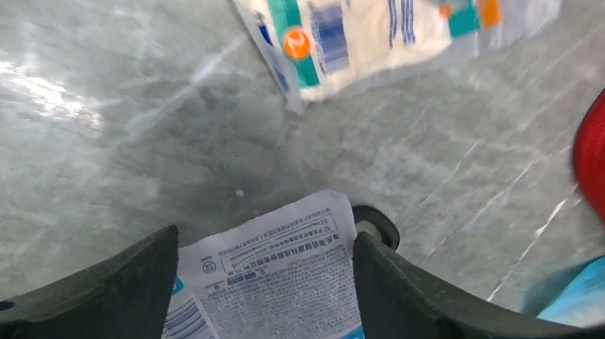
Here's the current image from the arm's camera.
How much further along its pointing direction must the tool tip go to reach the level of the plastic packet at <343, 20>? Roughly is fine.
About 2 in

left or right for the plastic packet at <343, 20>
Right

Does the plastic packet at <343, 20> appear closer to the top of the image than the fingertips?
Yes

